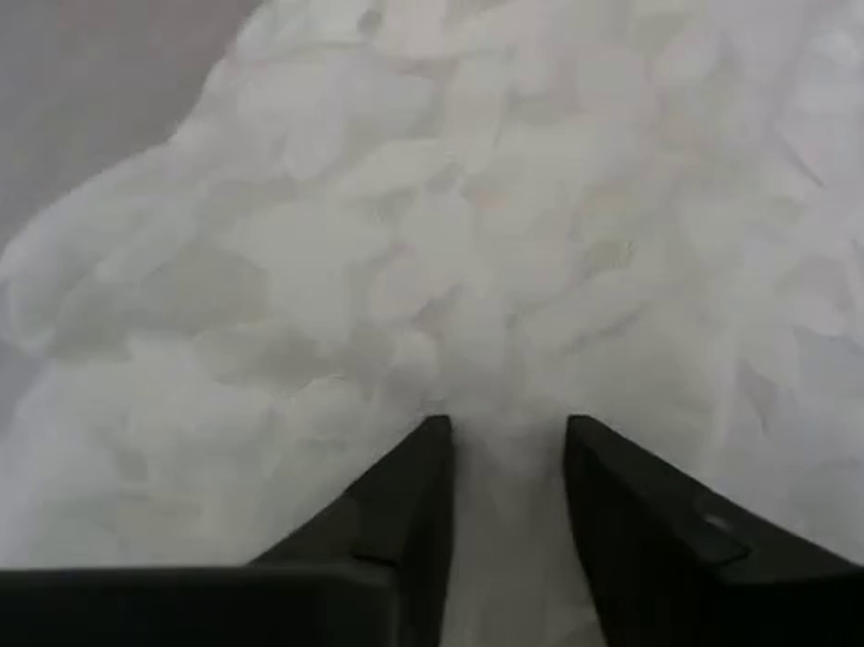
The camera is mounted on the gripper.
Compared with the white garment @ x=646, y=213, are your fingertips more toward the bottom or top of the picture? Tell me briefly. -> The fingertips are nearer the bottom of the picture than the white garment @ x=646, y=213.
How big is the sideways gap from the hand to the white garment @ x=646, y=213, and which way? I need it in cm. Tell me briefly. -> Roughly 3.0 cm to the right.
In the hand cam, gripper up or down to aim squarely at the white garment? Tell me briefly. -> Camera frame says up.
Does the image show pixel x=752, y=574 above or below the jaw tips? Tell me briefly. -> Pixel x=752, y=574 appears below the jaw tips in the image.
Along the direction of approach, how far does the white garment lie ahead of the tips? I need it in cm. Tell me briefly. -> 3.1 cm or so.
